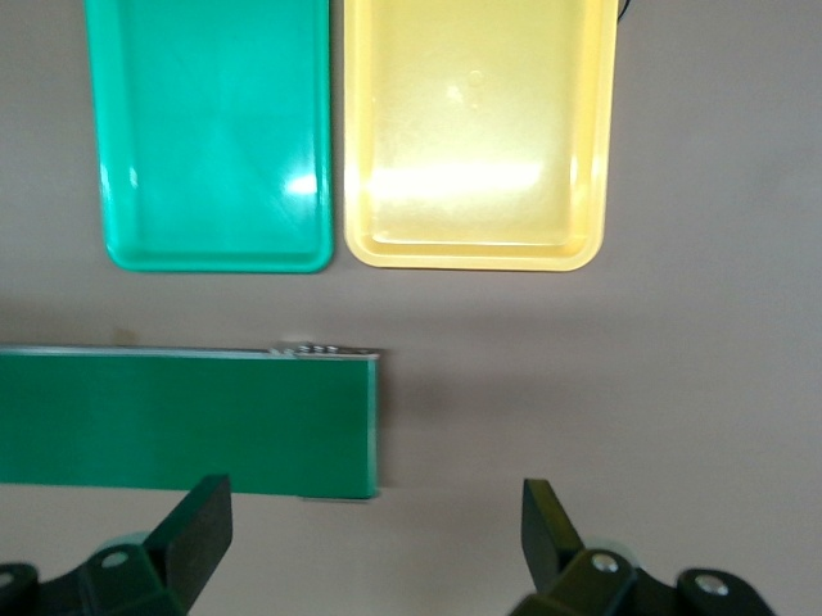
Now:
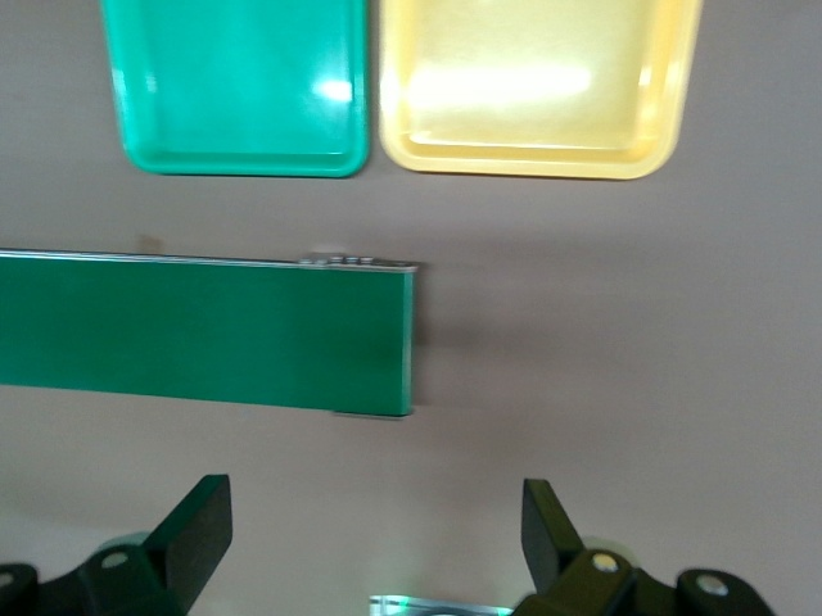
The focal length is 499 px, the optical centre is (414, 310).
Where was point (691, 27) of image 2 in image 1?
[606, 146]
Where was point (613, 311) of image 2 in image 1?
[563, 389]
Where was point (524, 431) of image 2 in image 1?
[488, 509]
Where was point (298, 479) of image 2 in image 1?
[265, 569]
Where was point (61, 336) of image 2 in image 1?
[28, 430]
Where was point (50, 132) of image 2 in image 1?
[36, 235]
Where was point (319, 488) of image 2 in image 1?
[286, 578]
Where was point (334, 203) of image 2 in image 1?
[302, 296]
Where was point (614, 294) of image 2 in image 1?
[563, 373]
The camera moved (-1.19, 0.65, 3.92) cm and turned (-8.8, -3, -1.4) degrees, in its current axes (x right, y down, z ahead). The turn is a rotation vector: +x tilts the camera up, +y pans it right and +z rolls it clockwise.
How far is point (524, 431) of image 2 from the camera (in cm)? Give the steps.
Same point in image 1: (488, 509)
Lens distortion: small
With the camera's turn undone = (488, 509) rotated by (8.8, 3, 1.4) degrees = (507, 428)
Parallax in x = 507 - 524 = -17 px
Pixels from centre = 507 - 414 = 93 px
Depth = (focal length * move right - pixels from centre * move ahead) / parallax = (499 * (-1.19) - 93 * 3.92) / (-17) = (-593.81 - 364.56) / (-17) = -958.37 / (-17) = 56.4 cm
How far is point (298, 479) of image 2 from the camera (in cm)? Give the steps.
Same point in image 1: (265, 569)
Lens distortion: small
With the camera's turn undone = (265, 569) rotated by (8.8, 3, 1.4) degrees = (297, 472)
Parallax in y = 472 - 479 = -7 px, too small to triangulate
Estimated depth: about 63.0 cm
